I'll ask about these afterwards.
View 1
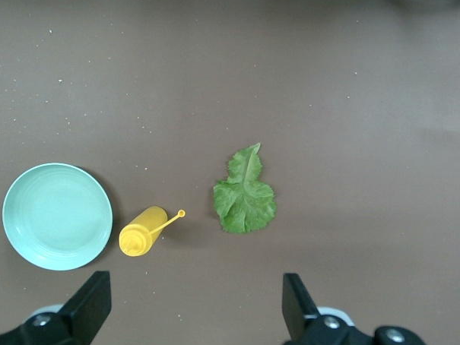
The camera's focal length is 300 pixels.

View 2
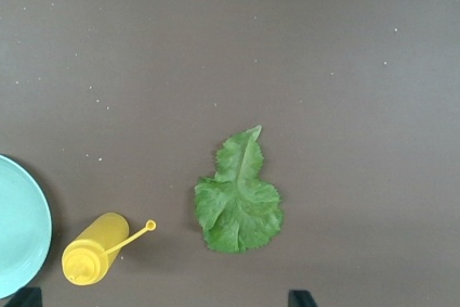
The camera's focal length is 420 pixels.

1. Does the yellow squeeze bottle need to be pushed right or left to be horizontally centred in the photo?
right
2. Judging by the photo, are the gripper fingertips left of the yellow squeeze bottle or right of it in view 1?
right
